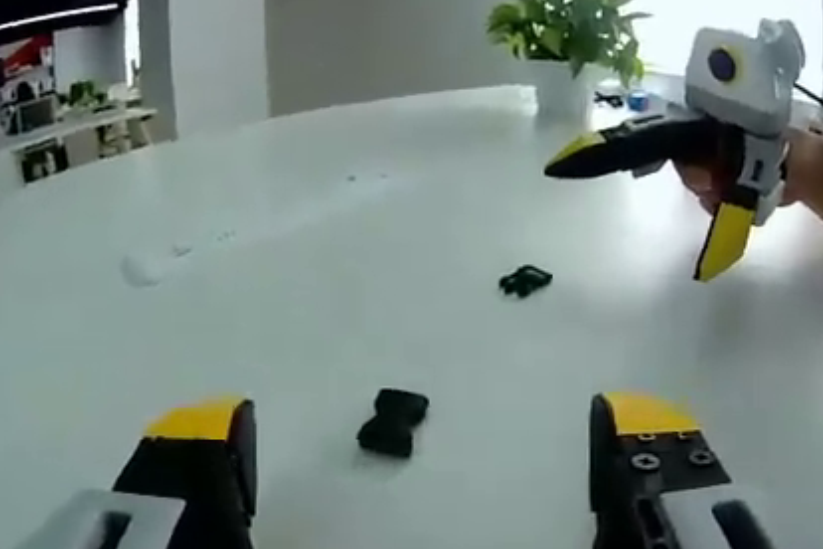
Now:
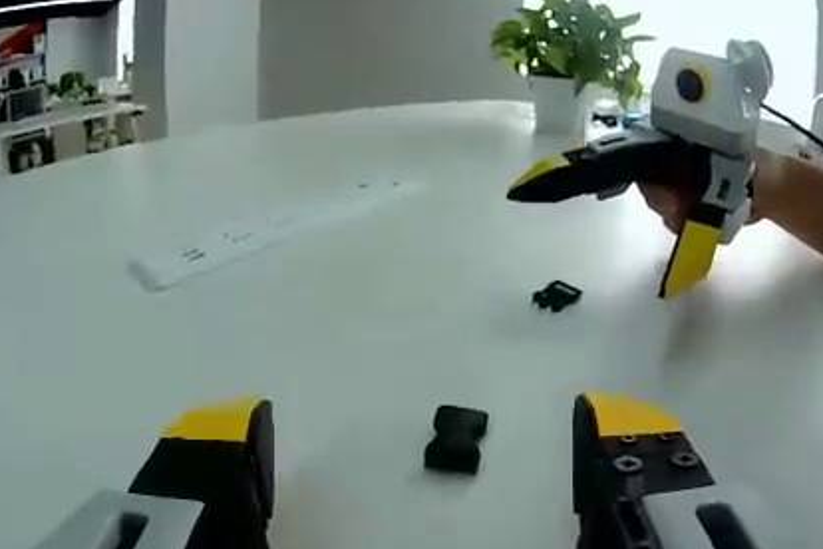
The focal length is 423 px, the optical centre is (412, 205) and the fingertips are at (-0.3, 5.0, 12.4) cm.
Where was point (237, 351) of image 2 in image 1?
[221, 347]
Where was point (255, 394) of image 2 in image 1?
[237, 394]
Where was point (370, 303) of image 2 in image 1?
[354, 295]
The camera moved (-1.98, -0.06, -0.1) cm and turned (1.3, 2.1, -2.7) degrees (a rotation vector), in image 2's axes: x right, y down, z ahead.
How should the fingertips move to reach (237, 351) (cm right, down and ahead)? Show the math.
In image 1: (221, 347)
Lens distortion: too large to triangulate
Depth by eye ≈ 17.2 cm
Right of the camera ≈ -8.0 cm
Down from the camera ≈ 6.6 cm
From the fingertips = (right, down, depth) − fingertips = (-8.0, 6.6, 17.2) − (-0.3, 5.0, 12.4) = (-7.7, 1.6, 4.8) cm
Between the fingers? no
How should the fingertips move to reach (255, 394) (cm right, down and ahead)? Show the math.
In image 1: (237, 394)
Lens distortion: too large to triangulate
Depth by eye ≈ 14.8 cm
Right of the camera ≈ -6.3 cm
Down from the camera ≈ 7.6 cm
From the fingertips = (right, down, depth) − fingertips = (-6.3, 7.6, 14.8) − (-0.3, 5.0, 12.4) = (-6.0, 2.6, 2.4) cm
Between the fingers? no
